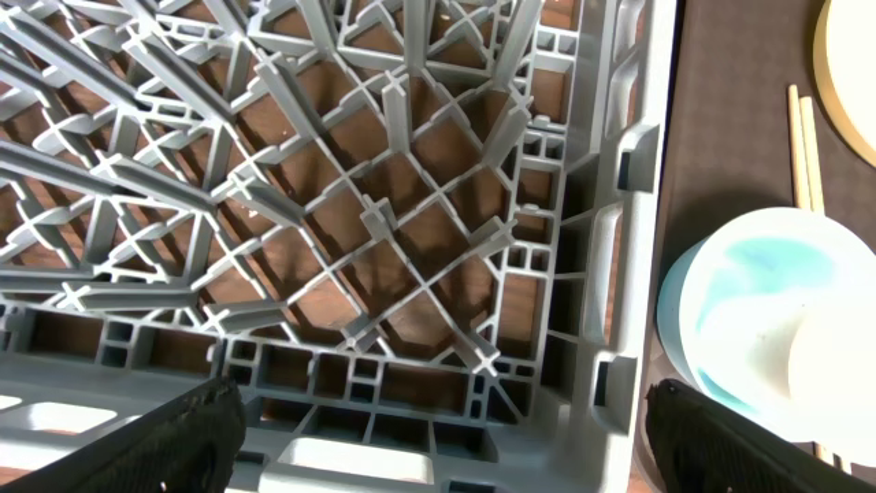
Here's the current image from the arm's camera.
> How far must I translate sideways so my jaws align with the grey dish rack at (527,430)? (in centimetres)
Right 4.8 cm.
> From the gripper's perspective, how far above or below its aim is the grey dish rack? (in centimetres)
Down 12.3 cm.
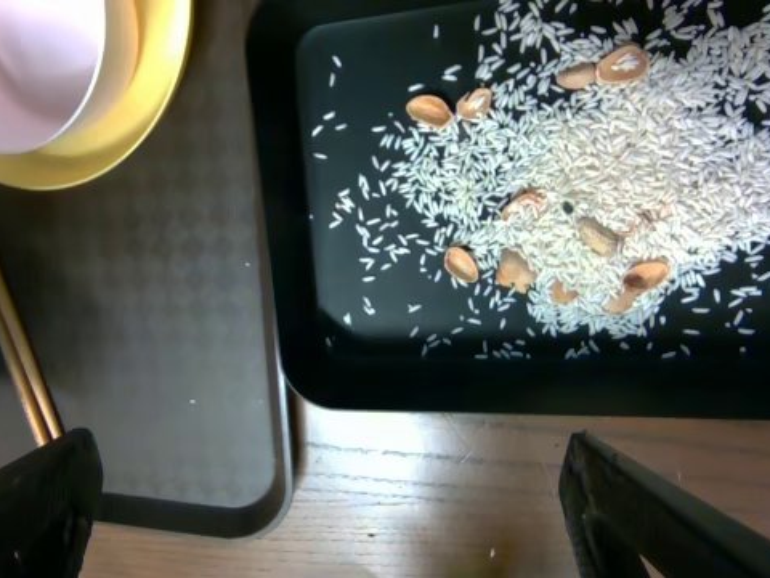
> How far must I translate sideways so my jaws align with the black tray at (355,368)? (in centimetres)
Right 1.5 cm.
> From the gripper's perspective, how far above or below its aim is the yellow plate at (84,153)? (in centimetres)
Up 2.2 cm.
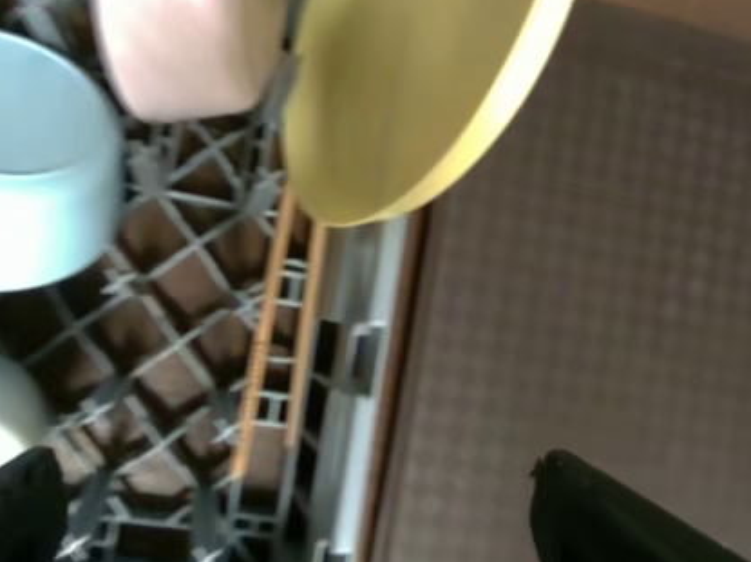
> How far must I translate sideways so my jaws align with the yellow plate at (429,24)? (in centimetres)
Right 5.9 cm.
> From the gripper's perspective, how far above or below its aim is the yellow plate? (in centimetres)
Up 5.9 cm.
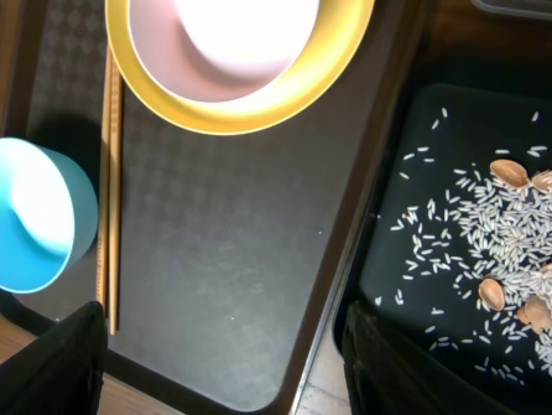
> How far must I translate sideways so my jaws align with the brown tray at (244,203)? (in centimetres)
Right 1.6 cm.
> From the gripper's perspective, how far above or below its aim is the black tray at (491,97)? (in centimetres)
Up 2.4 cm.
